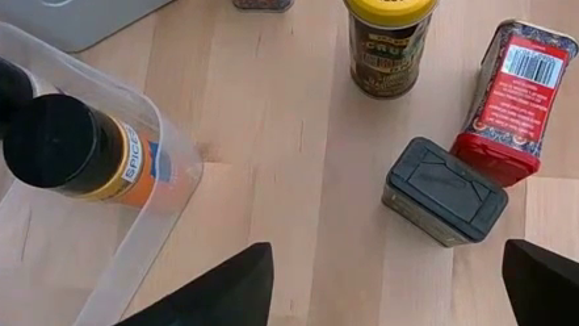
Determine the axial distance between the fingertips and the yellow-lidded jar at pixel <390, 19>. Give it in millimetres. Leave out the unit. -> 126
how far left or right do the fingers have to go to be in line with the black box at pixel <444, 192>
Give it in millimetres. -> right 39
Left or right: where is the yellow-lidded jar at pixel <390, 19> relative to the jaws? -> right
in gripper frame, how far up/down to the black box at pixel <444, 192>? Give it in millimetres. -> down 22
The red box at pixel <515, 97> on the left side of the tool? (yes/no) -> No
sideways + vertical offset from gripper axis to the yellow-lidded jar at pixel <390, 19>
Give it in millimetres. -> right 11, up 60
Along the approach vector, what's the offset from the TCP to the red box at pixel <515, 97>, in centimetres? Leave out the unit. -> 14.1
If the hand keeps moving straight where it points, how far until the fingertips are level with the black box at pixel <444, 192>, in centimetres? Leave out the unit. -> 10.5
